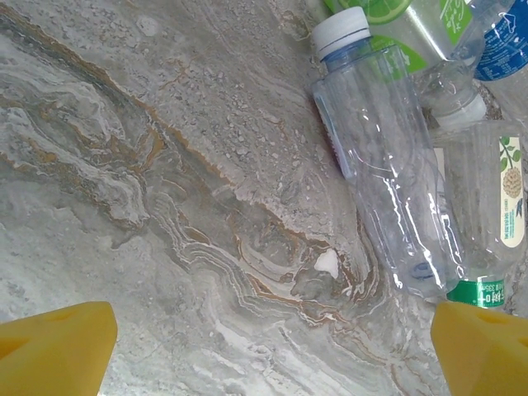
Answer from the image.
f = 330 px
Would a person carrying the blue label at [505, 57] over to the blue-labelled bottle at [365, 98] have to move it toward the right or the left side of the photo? left
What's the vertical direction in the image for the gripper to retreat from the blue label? down
